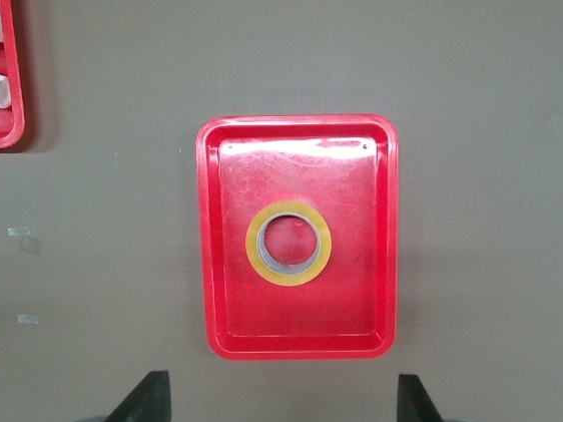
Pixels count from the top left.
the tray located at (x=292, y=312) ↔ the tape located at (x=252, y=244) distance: 12.6 cm
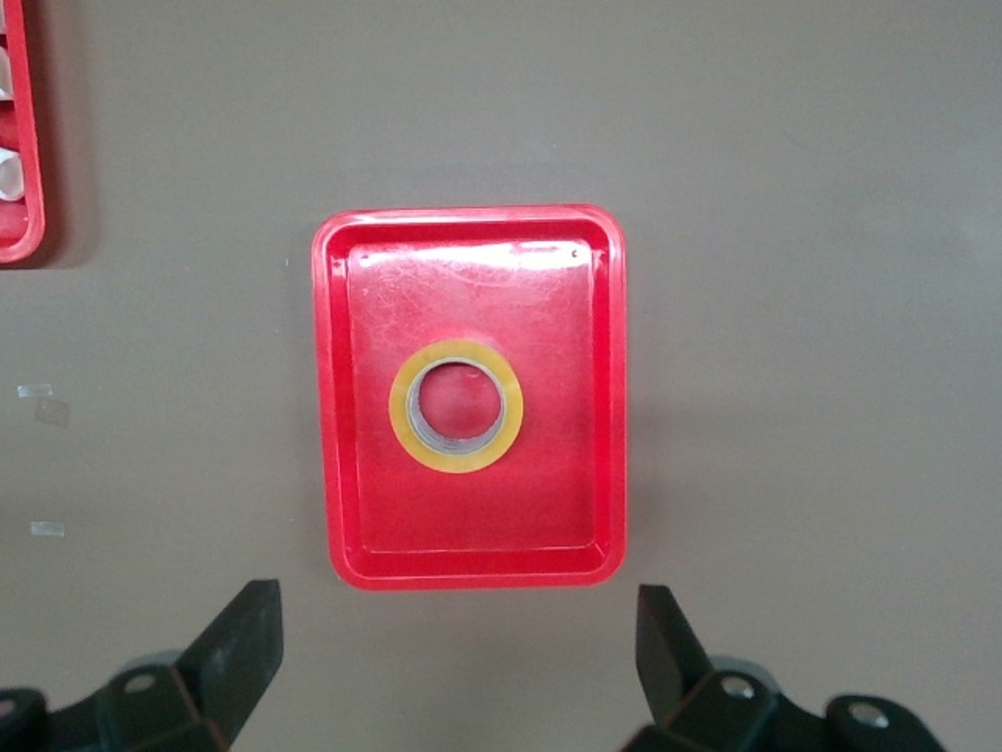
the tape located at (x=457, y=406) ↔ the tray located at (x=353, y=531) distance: 14.8 cm
